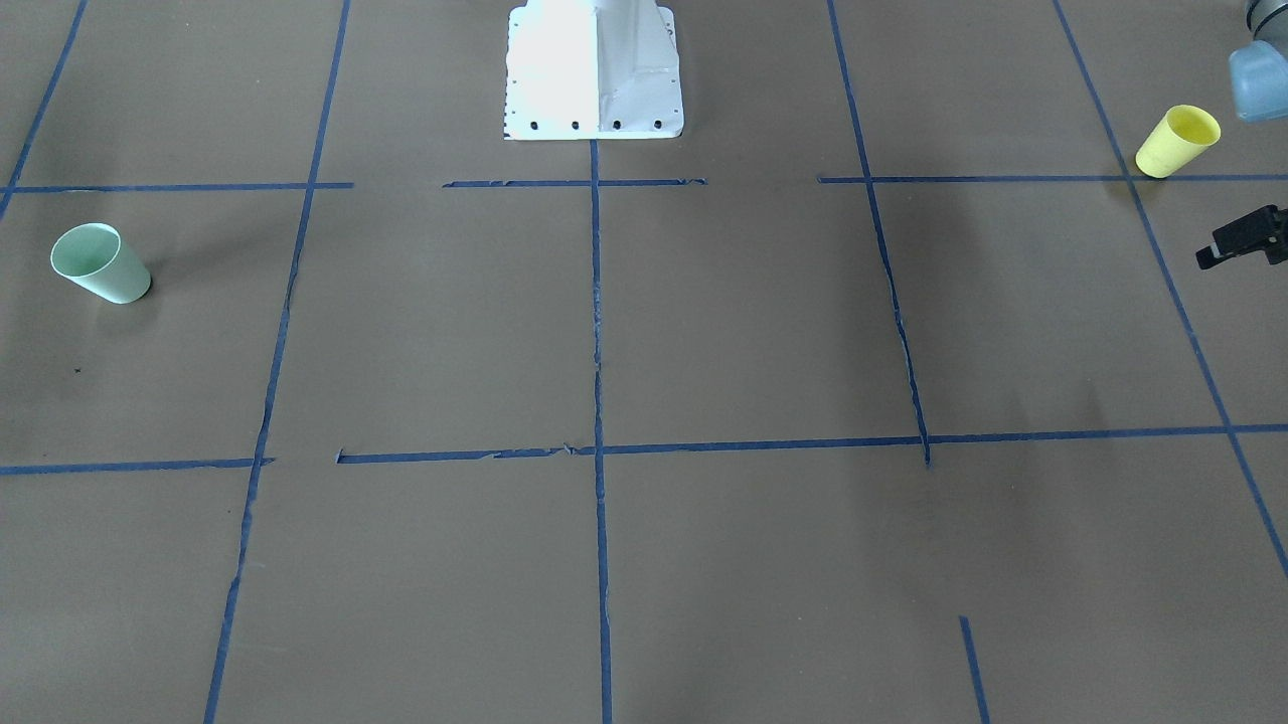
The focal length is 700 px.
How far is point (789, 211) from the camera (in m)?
0.994
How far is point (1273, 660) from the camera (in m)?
0.772
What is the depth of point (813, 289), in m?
0.943
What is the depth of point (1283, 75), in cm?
63.0
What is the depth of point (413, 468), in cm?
81.7
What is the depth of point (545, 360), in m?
0.882
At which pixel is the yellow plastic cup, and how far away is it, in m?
(1184, 133), 0.998 m
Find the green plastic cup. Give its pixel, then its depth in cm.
(96, 256), 86.6 cm
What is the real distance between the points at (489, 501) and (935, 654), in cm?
51.9
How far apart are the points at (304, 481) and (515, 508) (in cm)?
24.6
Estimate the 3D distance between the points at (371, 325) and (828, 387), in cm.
58.5
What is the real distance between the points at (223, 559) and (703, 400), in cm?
57.2
